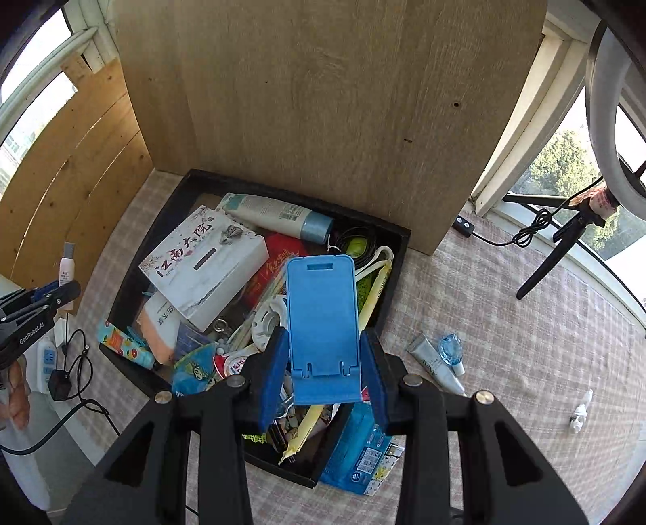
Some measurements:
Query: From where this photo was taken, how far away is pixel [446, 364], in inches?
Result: 10.5 inches
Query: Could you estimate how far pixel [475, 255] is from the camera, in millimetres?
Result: 326 millimetres
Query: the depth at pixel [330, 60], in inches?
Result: 6.6 inches
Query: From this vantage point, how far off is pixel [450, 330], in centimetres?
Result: 29.0 centimetres
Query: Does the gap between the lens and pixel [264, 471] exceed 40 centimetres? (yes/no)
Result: no
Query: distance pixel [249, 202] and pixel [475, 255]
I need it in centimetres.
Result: 33.1 centimetres
